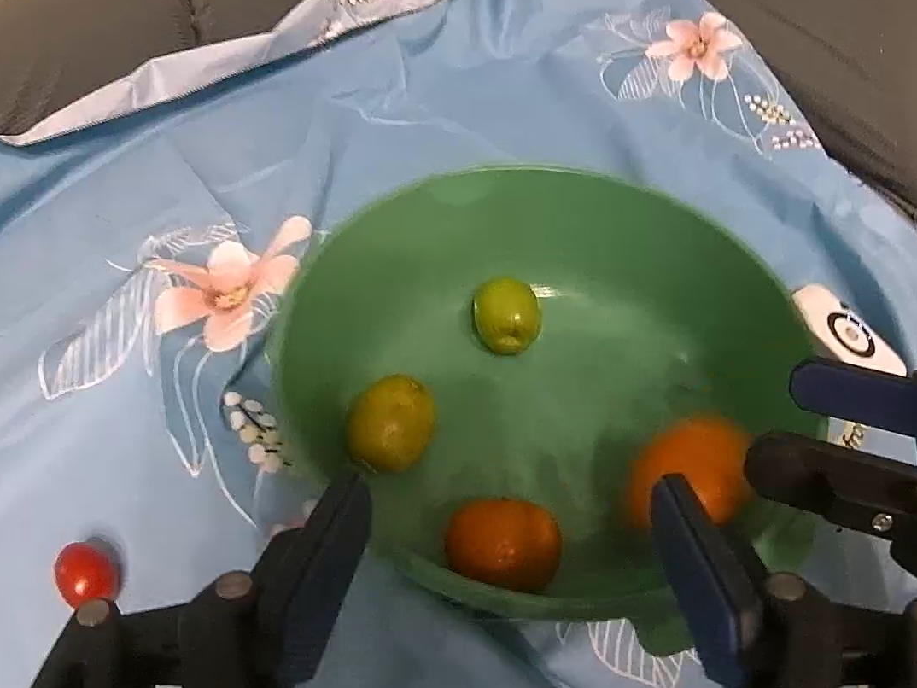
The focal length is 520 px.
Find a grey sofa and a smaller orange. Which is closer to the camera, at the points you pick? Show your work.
Grey sofa: at (900, 4), depth ≈ 46.4 cm
Smaller orange: at (503, 542), depth ≈ 17.0 cm
Comparison: 17.0 < 46.4
Closer to the camera: smaller orange
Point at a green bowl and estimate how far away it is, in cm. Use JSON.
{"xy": [558, 218], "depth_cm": 25.9}
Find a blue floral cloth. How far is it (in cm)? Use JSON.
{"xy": [89, 218], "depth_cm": 30.1}
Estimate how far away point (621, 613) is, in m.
0.12
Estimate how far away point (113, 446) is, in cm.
19.9
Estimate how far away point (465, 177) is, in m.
0.24
